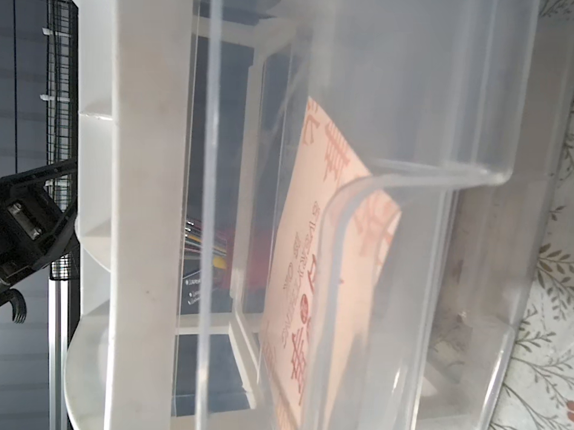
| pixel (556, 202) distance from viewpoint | 22.2 cm. |
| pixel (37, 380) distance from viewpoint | 66.2 cm. |
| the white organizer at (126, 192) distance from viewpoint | 14.7 cm. |
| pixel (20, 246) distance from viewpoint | 28.7 cm. |
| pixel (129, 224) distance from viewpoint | 15.0 cm. |
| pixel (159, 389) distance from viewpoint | 17.1 cm. |
